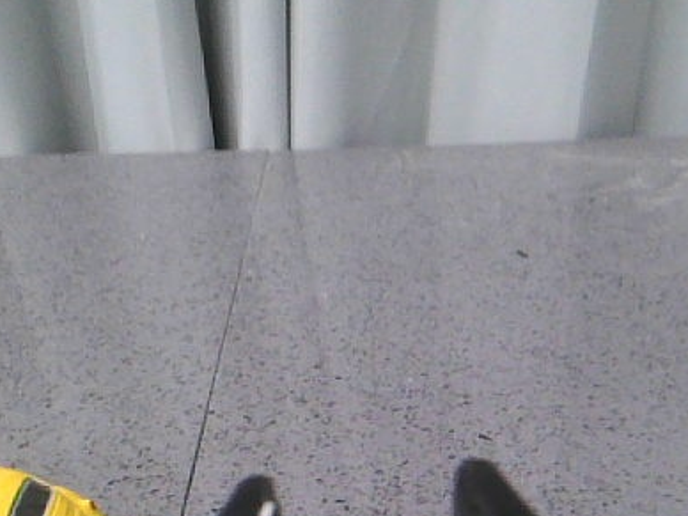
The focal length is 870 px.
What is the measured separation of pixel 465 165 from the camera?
2.123ft

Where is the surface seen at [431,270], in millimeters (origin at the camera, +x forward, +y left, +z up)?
(506, -51, -7)

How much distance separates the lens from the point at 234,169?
2.159ft

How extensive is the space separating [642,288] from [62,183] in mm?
407

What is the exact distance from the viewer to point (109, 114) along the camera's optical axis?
0.698m

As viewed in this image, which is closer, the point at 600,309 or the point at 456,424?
the point at 456,424

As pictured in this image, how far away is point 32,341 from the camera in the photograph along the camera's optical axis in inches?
17.83

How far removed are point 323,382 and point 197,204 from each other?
0.756ft

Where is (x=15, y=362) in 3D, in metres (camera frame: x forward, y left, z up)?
(0.435, 0.163, -0.052)

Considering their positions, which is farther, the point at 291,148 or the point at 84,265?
the point at 291,148

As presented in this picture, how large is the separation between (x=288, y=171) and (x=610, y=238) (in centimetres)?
24.2

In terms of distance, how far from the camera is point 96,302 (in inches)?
19.14

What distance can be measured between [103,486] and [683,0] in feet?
1.782

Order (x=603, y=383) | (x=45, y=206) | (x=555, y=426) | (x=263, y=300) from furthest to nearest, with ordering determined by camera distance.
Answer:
1. (x=45, y=206)
2. (x=263, y=300)
3. (x=603, y=383)
4. (x=555, y=426)

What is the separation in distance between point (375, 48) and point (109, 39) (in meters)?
0.199

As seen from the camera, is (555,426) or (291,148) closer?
(555,426)

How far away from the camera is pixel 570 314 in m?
0.457

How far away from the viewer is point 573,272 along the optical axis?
49.8 centimetres

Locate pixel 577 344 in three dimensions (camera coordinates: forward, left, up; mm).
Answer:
(431, -116, -43)

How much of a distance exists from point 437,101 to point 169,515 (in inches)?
17.57

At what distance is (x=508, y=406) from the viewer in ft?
1.275

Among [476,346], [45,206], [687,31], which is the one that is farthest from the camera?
[687,31]

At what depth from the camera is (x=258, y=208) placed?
23.28 inches
